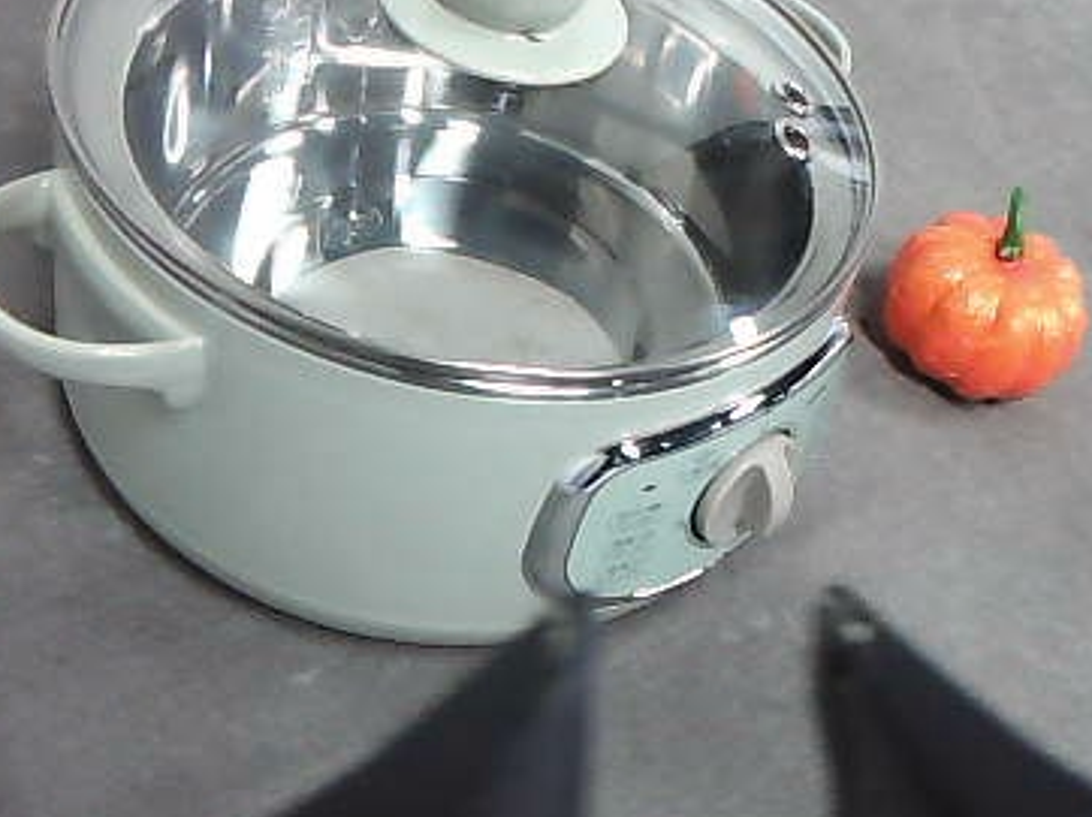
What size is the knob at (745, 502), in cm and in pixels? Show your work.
True size ≈ 3.5 cm
Edge pixels: (708, 540), (793, 455)
Size in pixels = √((793 − 708)² + (540 − 455)²) = 120 px
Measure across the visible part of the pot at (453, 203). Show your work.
True size ≈ 21.8 cm
Edge pixels: (58, 129), (831, 387)
Size in pixels = √((831 − 58)² + (387 − 129)²) = 815 px
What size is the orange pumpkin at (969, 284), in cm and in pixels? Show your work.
True size ≈ 7.9 cm
Edge pixels: (928, 227), (1041, 383)
Size in pixels = √((1041 − 928)² + (383 − 227)²) = 193 px
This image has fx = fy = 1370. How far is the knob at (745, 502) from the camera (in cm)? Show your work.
Depth = focal length × true size / size in pixels = 1370 × 3.5 / 120 = 40.0 cm
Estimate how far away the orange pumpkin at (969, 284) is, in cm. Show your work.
Depth = focal length × true size / size in pixels = 1370 × 7.9 / 193 = 56.1 cm
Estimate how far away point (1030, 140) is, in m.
0.72
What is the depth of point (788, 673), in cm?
46.2
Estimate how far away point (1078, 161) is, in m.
0.72
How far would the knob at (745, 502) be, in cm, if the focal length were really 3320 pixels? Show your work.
Depth = focal length × true size / size in pixels = 3320 × 3.5 / 120 = 96.8 cm
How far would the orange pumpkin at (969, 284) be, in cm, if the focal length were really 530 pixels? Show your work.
Depth = focal length × true size / size in pixels = 530 × 7.9 / 193 = 21.7 cm
